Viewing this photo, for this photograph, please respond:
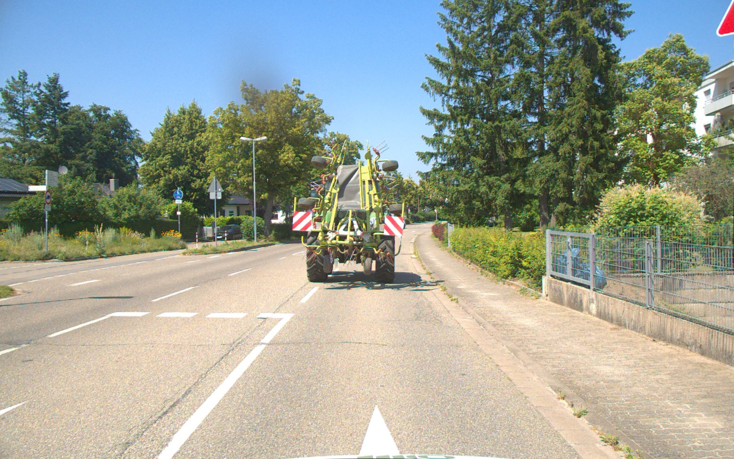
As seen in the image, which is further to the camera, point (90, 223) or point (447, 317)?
point (90, 223)

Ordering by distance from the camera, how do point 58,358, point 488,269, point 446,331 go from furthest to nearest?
point 488,269
point 446,331
point 58,358

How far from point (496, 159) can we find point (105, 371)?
106ft

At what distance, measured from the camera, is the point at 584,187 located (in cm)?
3487

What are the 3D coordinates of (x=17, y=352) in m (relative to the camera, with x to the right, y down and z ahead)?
(-4.17, 1.42, 7.23)

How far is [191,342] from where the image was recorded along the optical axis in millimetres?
8042

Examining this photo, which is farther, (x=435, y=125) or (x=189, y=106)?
(x=189, y=106)

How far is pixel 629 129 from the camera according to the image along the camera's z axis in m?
44.9

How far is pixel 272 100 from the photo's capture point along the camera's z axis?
41.9 metres

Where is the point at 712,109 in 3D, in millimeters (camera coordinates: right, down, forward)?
(26877, -8821, 48959)

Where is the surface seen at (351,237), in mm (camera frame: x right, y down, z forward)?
(-505, 258, 14141)

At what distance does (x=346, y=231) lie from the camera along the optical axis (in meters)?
16.0

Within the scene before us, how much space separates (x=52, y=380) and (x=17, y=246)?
25.1 meters

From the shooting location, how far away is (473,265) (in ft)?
70.0

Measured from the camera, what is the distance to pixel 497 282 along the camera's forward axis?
50.7 ft

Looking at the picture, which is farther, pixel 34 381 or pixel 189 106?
pixel 189 106

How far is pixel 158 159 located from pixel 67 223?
1623 cm

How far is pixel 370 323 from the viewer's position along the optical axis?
9.70m

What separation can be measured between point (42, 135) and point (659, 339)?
8197 centimetres

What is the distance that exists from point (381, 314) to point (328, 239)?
389cm

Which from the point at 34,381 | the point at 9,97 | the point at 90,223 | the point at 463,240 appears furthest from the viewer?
the point at 9,97

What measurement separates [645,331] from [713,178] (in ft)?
105

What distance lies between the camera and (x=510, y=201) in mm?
41602
